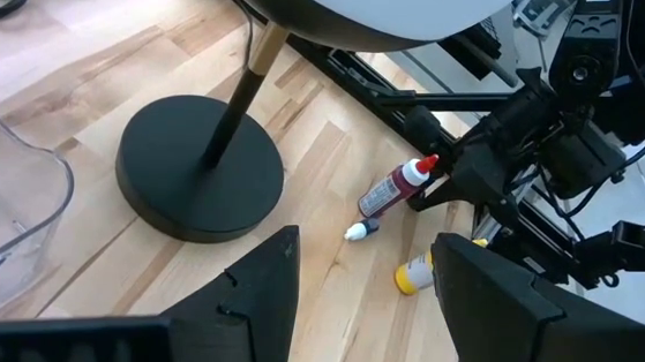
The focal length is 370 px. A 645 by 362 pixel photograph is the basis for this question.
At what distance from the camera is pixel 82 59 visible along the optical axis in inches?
14.55

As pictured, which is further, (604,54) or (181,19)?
(181,19)

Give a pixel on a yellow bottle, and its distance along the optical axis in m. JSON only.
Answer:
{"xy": [415, 273], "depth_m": 0.406}

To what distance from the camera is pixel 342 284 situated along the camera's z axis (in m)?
0.391

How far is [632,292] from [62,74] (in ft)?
11.789

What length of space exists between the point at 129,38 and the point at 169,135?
0.495 feet

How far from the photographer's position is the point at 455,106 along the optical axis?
21.12 inches

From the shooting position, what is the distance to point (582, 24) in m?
0.345

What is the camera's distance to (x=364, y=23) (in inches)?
6.06

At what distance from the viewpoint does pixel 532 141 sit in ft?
1.331

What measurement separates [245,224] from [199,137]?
0.312 feet

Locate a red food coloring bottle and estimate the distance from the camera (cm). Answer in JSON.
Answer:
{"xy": [394, 189], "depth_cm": 41.5}

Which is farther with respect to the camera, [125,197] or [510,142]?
[510,142]

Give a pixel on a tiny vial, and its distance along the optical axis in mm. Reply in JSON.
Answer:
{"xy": [360, 232], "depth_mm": 420}

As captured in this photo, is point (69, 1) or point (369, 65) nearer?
point (69, 1)

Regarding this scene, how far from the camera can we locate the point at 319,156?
47.0cm

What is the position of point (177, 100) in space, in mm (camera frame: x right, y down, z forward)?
(-141, -78, 367)

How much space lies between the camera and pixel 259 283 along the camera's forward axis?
7.1 cm

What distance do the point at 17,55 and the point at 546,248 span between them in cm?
75.3

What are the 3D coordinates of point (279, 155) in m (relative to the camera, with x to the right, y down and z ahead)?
(-0.045, -0.028, 0.401)
